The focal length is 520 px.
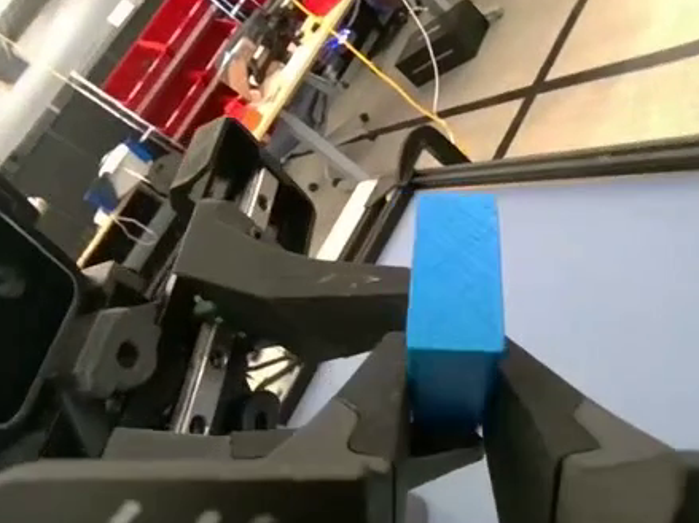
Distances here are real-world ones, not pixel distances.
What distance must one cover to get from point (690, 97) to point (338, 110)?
302.7 centimetres

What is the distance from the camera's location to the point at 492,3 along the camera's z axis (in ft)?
9.788

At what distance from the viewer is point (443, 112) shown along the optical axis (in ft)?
8.983

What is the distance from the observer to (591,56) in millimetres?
1978

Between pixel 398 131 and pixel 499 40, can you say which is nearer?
pixel 499 40

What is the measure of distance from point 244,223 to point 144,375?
51 millimetres

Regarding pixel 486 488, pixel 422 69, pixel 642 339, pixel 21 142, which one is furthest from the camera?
pixel 21 142

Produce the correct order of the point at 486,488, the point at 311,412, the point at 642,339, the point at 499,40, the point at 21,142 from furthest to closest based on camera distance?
the point at 21,142 → the point at 499,40 → the point at 311,412 → the point at 486,488 → the point at 642,339

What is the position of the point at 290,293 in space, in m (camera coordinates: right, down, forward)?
(-0.015, 0.008, 0.136)

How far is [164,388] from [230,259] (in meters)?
0.041

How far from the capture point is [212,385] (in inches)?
5.88

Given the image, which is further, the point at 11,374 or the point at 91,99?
the point at 91,99

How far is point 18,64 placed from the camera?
384.9 centimetres

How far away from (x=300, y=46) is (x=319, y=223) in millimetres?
1035

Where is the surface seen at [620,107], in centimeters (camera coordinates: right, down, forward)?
(92.3, -52.6, 169.1)

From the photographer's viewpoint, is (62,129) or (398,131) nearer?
(398,131)

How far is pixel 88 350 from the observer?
0.140 m

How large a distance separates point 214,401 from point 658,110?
1.803 metres

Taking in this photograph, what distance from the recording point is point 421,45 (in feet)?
9.684

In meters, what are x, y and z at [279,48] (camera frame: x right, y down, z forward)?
(-0.332, -1.024, 2.507)

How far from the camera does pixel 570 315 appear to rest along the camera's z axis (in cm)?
38.9

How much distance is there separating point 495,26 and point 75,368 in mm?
3098

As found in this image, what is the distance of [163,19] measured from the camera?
3.984m
